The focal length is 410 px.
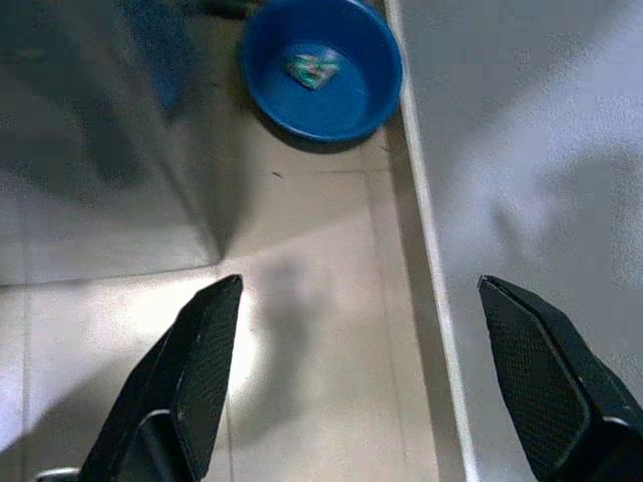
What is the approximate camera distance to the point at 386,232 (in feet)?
2.499

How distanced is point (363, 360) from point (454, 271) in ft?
0.720

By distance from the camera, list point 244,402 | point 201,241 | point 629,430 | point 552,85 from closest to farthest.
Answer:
point 629,430, point 552,85, point 201,241, point 244,402

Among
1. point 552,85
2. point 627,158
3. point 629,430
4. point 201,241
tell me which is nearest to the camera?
point 629,430

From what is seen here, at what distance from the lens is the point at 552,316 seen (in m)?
0.085

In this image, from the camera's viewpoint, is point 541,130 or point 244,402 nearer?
point 541,130

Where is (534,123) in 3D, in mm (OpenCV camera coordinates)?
(225, -118, 420)

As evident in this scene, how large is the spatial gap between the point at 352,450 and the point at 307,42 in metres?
0.741

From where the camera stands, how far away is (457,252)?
0.595 metres

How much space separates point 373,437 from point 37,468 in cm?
48.7

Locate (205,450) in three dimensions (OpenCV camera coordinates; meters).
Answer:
(-0.022, 0.042, 0.078)

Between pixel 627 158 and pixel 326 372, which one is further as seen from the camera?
pixel 326 372

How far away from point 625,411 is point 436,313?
24.01 inches

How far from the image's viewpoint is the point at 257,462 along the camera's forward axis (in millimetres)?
613

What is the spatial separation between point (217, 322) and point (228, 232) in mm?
624

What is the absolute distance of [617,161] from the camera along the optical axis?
33.0 centimetres

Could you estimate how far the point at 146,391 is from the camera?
2.76 inches

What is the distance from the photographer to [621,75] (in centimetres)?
32.4

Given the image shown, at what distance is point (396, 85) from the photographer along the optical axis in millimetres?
703

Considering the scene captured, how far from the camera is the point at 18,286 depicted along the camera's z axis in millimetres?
612

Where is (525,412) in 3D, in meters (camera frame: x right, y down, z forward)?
(0.045, 0.039, 0.087)

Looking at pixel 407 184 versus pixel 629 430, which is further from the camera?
pixel 407 184
